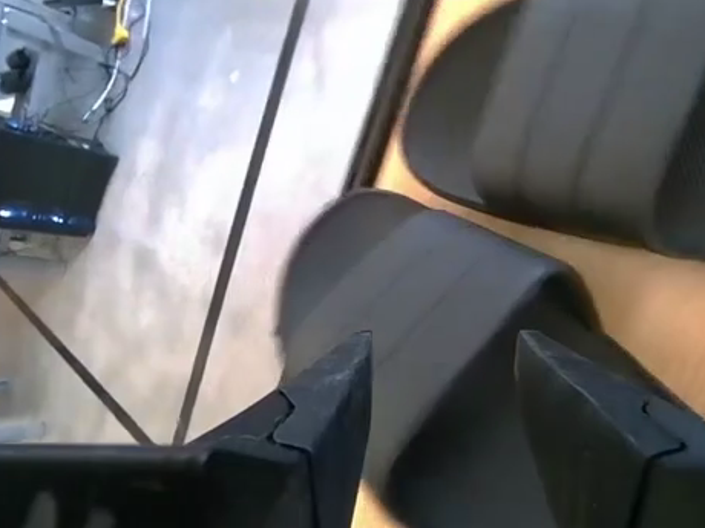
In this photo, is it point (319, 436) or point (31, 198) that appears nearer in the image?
point (319, 436)

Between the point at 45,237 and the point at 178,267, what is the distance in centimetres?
113.9

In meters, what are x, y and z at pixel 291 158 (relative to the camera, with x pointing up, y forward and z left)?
(0.379, 1.818, 0.213)

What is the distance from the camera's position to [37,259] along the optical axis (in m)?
2.860

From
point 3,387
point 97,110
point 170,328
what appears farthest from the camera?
point 3,387

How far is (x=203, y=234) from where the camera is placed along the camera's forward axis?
211.7 centimetres

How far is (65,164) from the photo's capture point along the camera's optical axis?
8.215ft

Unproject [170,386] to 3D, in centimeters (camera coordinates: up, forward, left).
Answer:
(-52.2, 218.2, 76.6)

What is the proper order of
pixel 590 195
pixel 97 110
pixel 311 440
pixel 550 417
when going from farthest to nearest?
1. pixel 97 110
2. pixel 590 195
3. pixel 550 417
4. pixel 311 440

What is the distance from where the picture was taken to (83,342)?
2.685 meters

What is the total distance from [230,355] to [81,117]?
161.3cm

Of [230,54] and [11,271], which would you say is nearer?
[230,54]

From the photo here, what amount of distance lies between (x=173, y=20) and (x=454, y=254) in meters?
2.623

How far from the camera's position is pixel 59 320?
2.870 meters

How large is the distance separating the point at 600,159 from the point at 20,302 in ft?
12.184

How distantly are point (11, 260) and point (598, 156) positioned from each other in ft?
10.720

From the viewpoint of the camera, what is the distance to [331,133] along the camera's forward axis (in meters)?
1.703

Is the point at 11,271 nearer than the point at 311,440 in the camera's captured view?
No

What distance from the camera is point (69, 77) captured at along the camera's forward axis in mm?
2712

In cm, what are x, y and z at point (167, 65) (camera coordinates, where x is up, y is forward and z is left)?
(92.1, 238.8, 84.7)

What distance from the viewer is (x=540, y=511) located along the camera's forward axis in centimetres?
14.7

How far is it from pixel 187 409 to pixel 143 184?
1074 millimetres

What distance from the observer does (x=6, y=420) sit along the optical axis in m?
3.195
